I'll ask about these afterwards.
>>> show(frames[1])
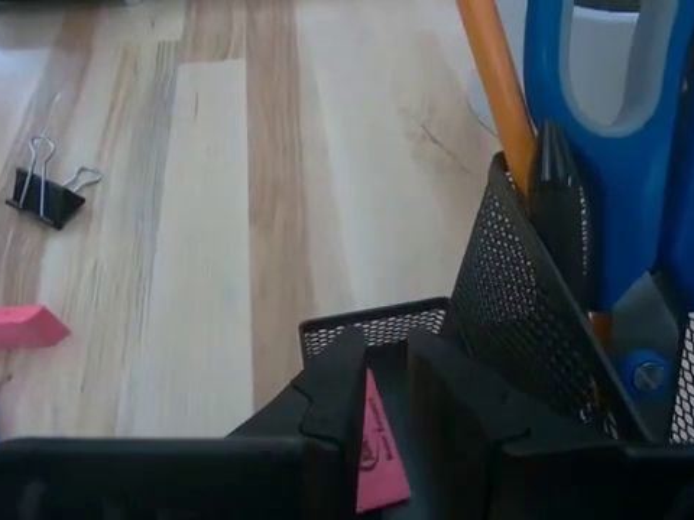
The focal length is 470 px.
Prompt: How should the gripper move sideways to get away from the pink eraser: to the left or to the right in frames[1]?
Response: right

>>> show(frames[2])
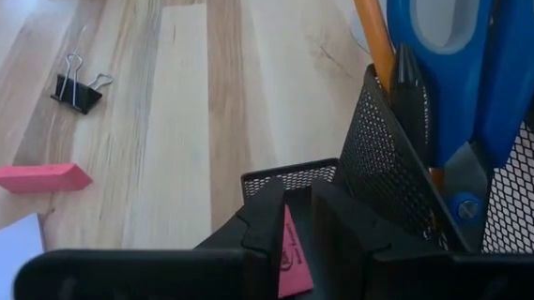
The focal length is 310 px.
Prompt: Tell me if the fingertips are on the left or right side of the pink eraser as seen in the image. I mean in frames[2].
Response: right

